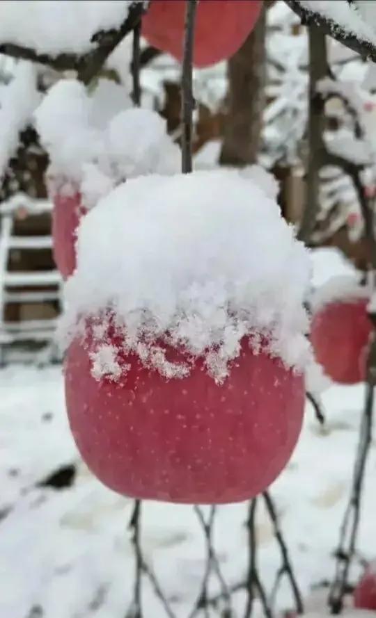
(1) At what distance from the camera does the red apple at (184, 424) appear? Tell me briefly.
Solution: The red apple at (184, 424) sits about 41.0 cm away.
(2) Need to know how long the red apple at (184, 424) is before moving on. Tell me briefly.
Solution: Around 7.7 cm, longest side.
